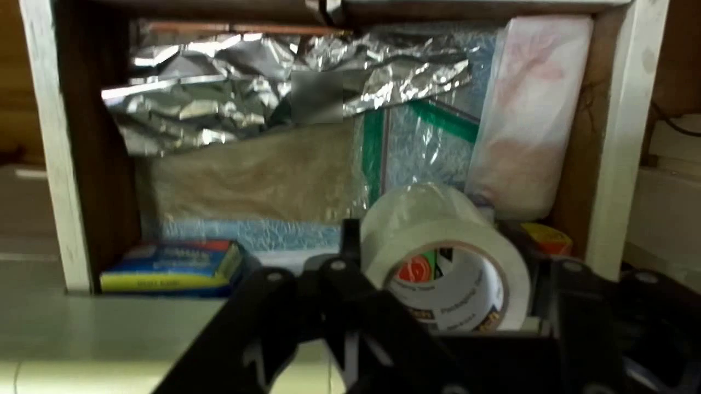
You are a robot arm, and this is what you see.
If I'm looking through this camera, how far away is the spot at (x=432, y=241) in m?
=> 0.128 meters.
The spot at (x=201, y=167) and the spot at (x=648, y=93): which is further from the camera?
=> The spot at (x=201, y=167).
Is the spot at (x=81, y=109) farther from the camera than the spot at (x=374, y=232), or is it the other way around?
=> The spot at (x=81, y=109).
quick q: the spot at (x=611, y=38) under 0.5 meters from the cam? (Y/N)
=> Y.
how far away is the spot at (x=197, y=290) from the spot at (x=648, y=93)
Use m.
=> 0.368 meters.
